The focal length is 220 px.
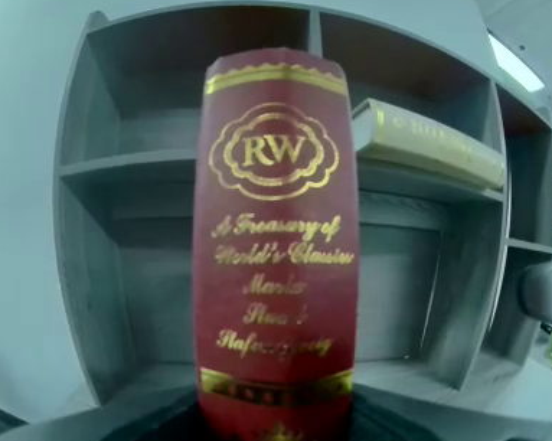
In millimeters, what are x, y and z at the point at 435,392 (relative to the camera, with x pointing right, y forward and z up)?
(277, 239, -270)

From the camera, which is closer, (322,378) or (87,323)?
(322,378)

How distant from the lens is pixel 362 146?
204mm

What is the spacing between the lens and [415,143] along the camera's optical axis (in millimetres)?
195

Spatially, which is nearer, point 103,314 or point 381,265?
point 103,314

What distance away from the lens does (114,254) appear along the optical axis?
311mm

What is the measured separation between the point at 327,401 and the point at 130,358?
41.7 cm

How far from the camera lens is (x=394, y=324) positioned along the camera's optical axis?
366mm

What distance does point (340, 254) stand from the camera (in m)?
0.063

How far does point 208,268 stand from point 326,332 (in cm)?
4.0

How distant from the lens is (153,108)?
1.121 ft

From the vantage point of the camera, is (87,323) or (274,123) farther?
(87,323)

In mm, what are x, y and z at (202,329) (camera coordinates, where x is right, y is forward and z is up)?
(-23, 60, -33)

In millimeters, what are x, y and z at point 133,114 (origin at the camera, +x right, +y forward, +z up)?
(-240, 337, 195)

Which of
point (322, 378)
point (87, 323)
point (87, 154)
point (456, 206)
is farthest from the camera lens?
point (456, 206)

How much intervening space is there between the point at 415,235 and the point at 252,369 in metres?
0.423

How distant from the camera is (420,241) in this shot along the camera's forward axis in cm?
37.6

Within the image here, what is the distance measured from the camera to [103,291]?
26.8 cm

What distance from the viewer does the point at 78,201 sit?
0.237 meters

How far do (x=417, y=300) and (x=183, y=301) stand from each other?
449 mm

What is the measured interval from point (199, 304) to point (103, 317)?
0.328 metres

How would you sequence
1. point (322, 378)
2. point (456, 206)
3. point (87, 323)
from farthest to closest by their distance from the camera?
1. point (456, 206)
2. point (87, 323)
3. point (322, 378)

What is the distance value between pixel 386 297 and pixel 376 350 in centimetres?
11.5
